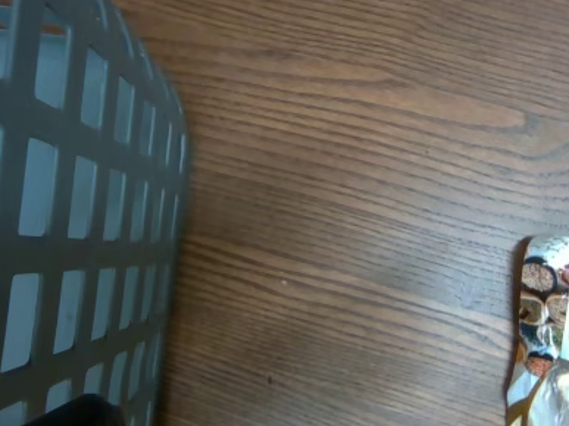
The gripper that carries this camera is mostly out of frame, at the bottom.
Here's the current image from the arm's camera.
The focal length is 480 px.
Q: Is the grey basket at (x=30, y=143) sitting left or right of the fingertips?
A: left
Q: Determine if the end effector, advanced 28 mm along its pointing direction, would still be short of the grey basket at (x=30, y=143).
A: yes
